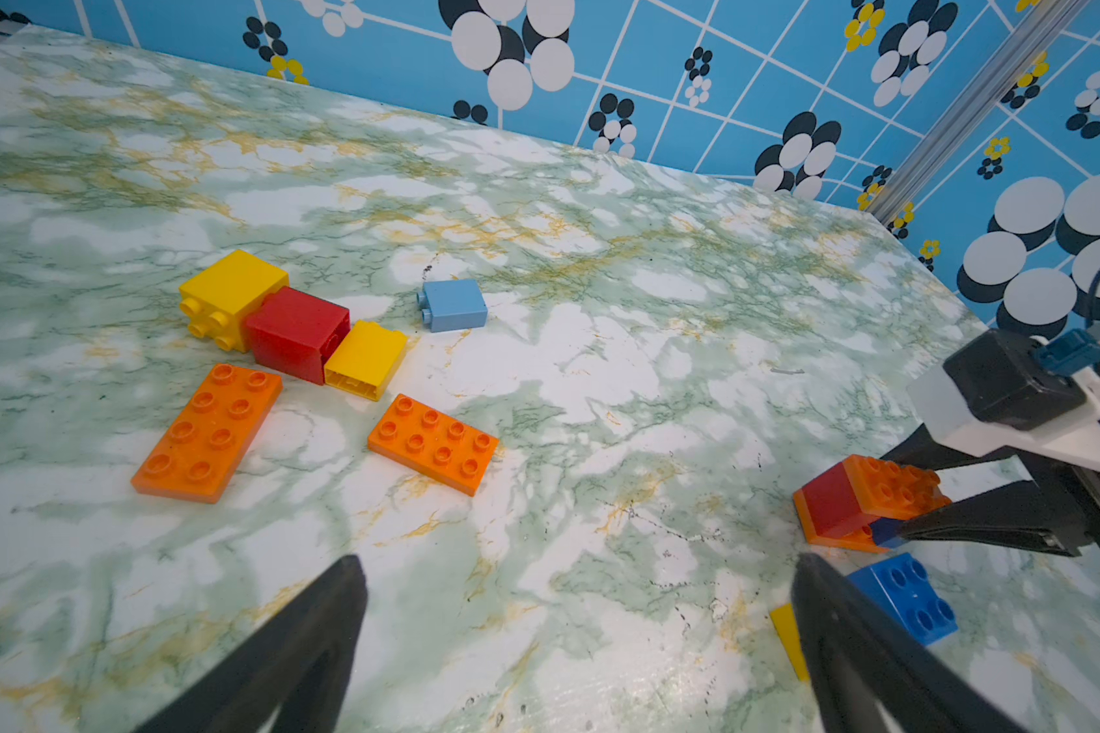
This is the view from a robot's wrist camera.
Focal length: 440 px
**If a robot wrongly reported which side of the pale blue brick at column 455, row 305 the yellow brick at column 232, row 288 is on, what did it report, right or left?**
right

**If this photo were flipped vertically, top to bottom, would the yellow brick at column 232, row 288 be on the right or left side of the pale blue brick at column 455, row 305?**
left

